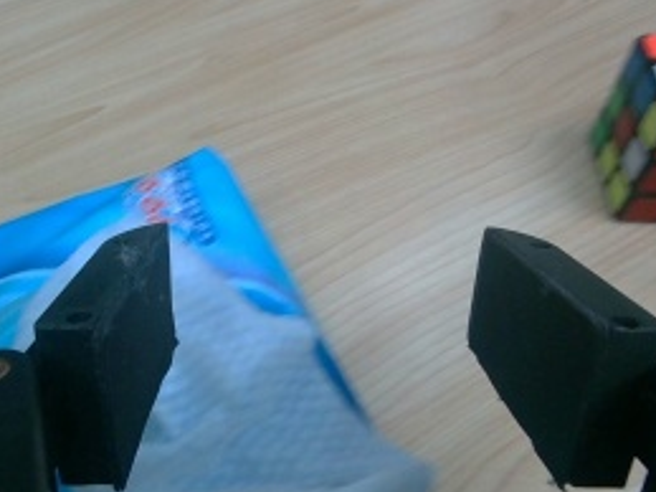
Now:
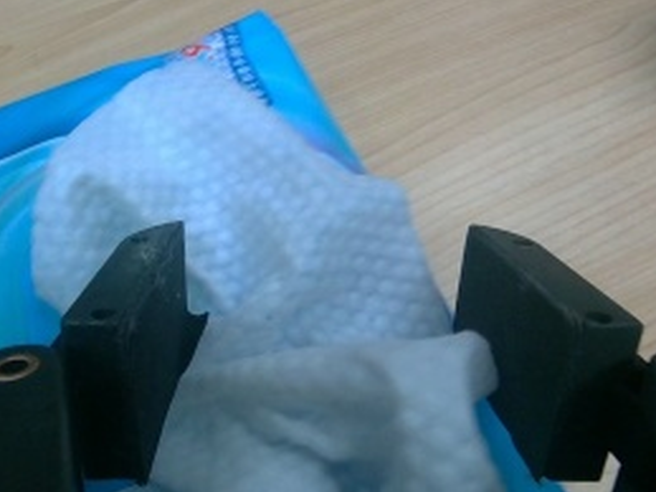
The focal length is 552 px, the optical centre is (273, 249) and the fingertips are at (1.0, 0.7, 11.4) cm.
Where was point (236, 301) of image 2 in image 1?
[183, 429]
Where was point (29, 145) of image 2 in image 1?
[2, 276]
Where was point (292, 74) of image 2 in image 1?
[236, 207]
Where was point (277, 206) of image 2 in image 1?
[216, 348]
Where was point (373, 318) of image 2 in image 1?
[299, 432]
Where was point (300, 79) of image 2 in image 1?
[241, 211]
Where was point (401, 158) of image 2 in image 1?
[337, 263]
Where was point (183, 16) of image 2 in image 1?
[143, 126]
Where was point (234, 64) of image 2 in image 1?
[183, 198]
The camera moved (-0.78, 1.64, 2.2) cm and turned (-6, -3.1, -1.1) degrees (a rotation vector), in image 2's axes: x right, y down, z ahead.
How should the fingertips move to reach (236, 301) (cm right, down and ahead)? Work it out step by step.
In image 1: (183, 429)
Lens distortion: small
Without the rotation = (183, 429) rotated by (6, 3.1, 1.1) degrees = (213, 364)
Shift in y = 364 - 301 = 63 px
Pixels from centre = 364 - 249 = 115 px
Depth = (focal length × move down - pixels from centre × move ahead) / shift = (552 × 1.64 - 115 × 2.2) / 63 = (905.28 - 253) / 63 = 652.28 / 63 = 10.4 cm
Right of the camera = (x - centre x) × depth / focal length = (236 - 273) × 10.4 / 552 = -0.7 cm
Down from the camera = (y - centre y) × depth / focal length = (301 - 249) × 10.4 / 552 = 1.0 cm
Offset = (right, down, depth) - fingertips = (-0.7, 1.0, 10.4) - (1.0, 0.7, 11.4) = (-1.7, 0.3, -1.0) cm
Between the fingers? yes
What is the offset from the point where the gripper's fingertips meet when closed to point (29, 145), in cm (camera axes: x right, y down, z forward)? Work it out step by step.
In image 1: (2, 276)
Lens distortion: small
Without the rotation = (2, 276) rotated by (6, 3.1, 1.1) degrees = (38, 213)
Shift in y = 213 - 145 = 68 px
Pixels from centre = 213 - 249 = -36 px
Depth = (focal length × move down - pixels from centre × move ahead) / shift = (552 × 1.64 - (-36) × 2.2) / 68 = (905.28 - (-79.2)) / 68 = 984.48 / 68 = 14.5 cm
Right of the camera = (x - centre x) × depth / focal length = (29 - 273) × 14.5 / 552 = -6.4 cm
Down from the camera = (y - centre y) × depth / focal length = (145 - 249) × 14.5 / 552 = -2.7 cm
Offset = (right, down, depth) - fingertips = (-6.4, -2.7, 14.5) - (1.0, 0.7, 11.4) = (-7.4, -3.4, 3.1) cm
Between the fingers? no
